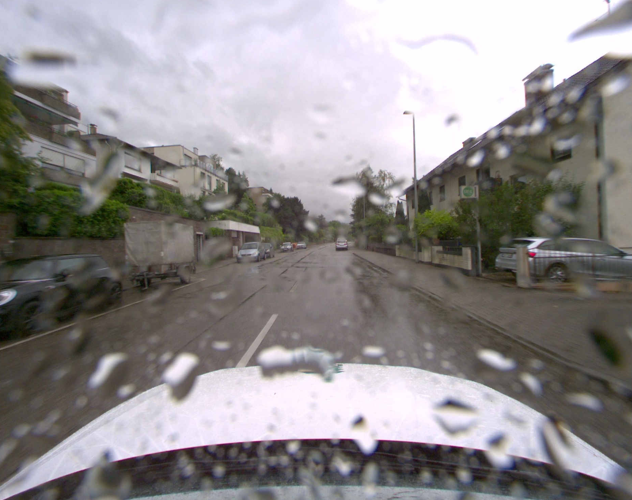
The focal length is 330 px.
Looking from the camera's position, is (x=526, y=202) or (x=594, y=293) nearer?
(x=594, y=293)

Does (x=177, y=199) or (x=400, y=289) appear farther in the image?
(x=177, y=199)

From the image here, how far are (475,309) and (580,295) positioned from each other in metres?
3.07

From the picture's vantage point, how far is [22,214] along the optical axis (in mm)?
11743

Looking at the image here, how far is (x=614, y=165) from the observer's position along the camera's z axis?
39.8 ft

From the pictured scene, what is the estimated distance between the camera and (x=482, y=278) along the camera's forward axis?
38.2 ft

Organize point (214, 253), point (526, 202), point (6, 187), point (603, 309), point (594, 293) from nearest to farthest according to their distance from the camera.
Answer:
1. point (603, 309)
2. point (594, 293)
3. point (6, 187)
4. point (526, 202)
5. point (214, 253)

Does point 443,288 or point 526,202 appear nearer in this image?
point 443,288

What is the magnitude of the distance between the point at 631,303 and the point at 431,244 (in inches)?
449

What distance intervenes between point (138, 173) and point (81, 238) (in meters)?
28.3

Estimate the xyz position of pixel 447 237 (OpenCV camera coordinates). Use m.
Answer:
(7.54, -0.72, 19.01)

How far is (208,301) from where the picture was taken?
27.6 ft

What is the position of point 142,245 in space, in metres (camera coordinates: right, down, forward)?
(-6.09, -0.16, 11.46)

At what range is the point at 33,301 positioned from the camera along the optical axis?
19.7 feet

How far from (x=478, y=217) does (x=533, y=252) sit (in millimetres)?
3206

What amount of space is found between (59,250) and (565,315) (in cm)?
1475

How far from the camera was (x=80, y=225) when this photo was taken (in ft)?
40.1

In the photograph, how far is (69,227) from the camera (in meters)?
11.8

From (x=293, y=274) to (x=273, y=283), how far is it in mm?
3044

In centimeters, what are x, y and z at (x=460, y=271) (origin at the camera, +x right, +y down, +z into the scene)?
(582, 83, 1342)

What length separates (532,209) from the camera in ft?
41.6

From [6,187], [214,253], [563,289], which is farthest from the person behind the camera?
[214,253]

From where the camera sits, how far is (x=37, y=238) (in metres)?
11.4
